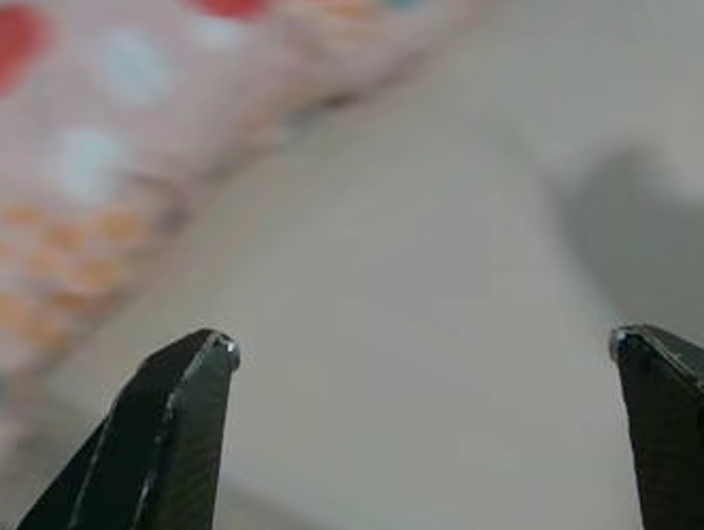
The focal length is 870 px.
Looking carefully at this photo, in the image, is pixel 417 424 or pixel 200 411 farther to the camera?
pixel 417 424

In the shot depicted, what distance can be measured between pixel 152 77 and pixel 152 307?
0.412ft

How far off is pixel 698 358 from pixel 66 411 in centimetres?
41.4

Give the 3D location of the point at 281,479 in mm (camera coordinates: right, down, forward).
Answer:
(-33, 103, 417)

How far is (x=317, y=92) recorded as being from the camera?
57.6cm

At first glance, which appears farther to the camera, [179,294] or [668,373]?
[179,294]

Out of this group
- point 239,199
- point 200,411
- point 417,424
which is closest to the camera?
point 200,411

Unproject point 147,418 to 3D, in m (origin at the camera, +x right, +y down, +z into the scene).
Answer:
(-0.020, 0.015, 0.085)

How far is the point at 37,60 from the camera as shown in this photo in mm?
457

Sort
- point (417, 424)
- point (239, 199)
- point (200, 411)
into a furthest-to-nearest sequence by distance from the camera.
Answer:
1. point (239, 199)
2. point (417, 424)
3. point (200, 411)

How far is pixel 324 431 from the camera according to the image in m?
0.425

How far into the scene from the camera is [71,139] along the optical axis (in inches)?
17.56

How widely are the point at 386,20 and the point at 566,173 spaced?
0.163 m

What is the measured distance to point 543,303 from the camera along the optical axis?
0.479m

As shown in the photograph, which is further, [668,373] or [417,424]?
[417,424]

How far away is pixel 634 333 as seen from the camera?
0.356ft

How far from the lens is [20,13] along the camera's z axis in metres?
0.471

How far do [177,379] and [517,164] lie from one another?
49.5 cm

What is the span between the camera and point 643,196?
545 mm

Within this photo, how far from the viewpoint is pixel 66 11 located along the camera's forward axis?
18.73 inches

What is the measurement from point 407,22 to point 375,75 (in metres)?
0.045

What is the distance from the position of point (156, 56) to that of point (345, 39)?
140mm

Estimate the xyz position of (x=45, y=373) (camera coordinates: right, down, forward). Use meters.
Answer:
(-0.155, 0.055, 0.442)
